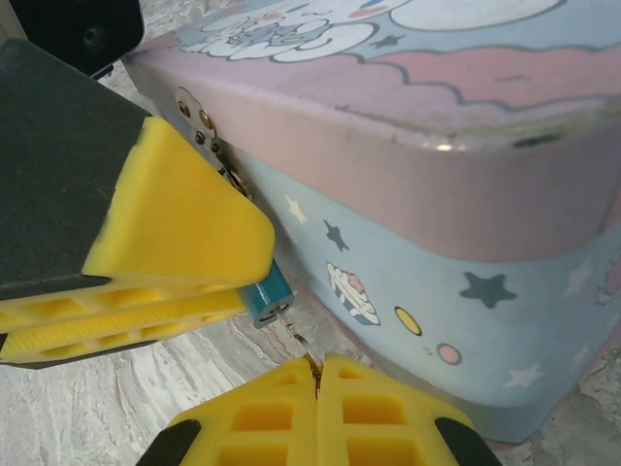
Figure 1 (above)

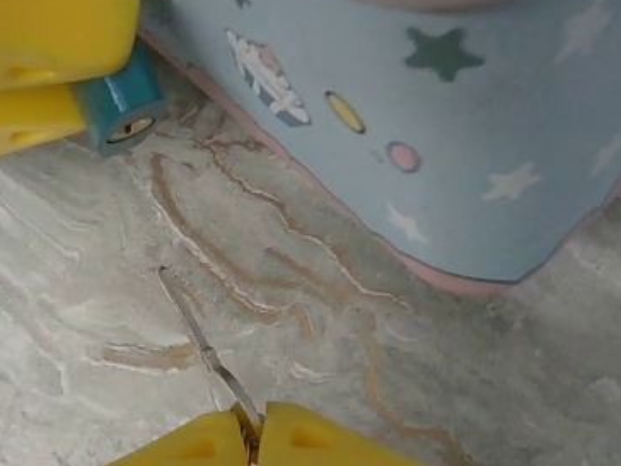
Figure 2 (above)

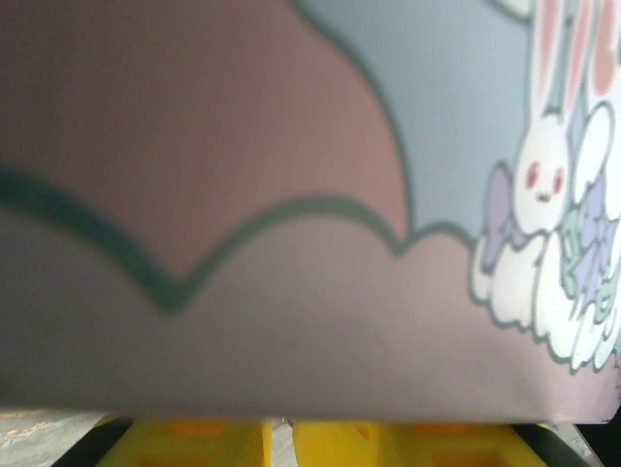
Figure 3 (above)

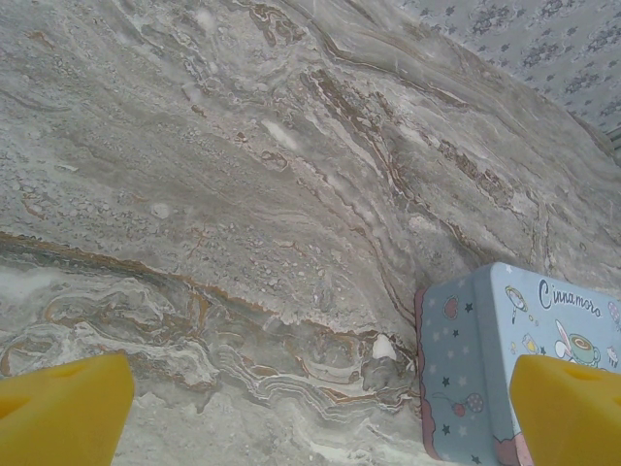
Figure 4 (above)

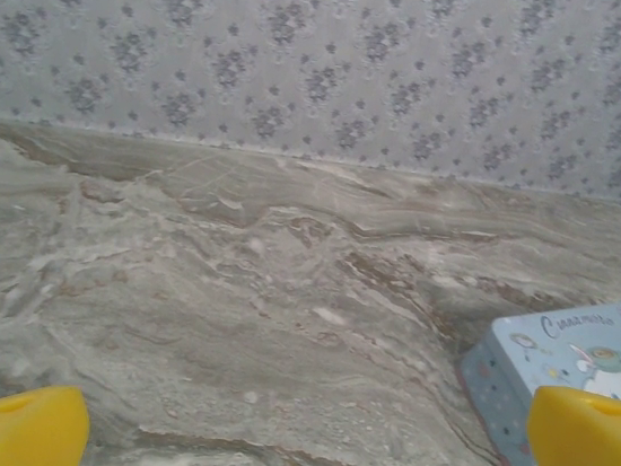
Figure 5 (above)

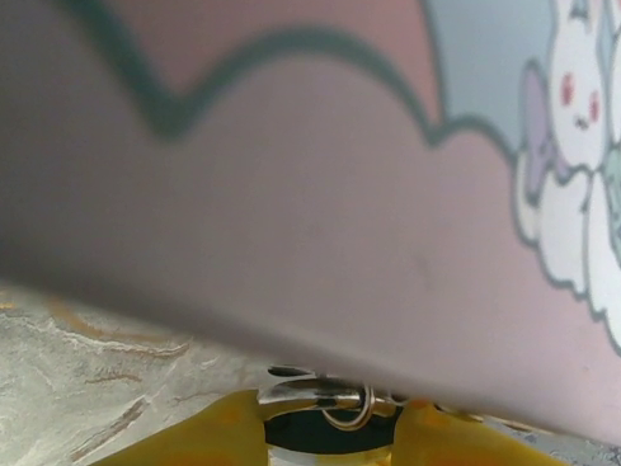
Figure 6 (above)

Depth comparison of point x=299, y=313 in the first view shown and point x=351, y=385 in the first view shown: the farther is point x=299, y=313 in the first view shown.
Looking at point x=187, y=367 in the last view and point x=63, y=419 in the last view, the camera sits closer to point x=63, y=419 in the last view.
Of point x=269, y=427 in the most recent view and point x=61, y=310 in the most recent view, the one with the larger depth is point x=61, y=310 in the most recent view.
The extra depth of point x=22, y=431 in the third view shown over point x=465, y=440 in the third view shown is 31 mm.
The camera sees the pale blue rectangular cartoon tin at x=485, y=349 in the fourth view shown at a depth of 239 mm.
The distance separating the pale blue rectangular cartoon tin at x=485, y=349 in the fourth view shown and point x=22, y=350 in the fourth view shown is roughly 252 mm.
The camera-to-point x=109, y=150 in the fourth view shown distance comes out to 227 mm.
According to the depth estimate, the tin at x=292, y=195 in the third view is 33 mm from the camera.
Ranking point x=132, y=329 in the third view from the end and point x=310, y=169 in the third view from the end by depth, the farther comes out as point x=310, y=169 in the third view from the end.
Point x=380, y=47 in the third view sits 34 mm from the camera.
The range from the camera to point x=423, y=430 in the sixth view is 74 mm.
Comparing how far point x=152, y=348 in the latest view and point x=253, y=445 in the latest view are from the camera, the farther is point x=152, y=348 in the latest view.
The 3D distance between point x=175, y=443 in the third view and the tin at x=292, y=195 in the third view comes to 47 mm.
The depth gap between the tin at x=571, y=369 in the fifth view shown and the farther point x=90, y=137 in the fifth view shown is 194 mm.
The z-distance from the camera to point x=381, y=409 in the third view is 39 mm.
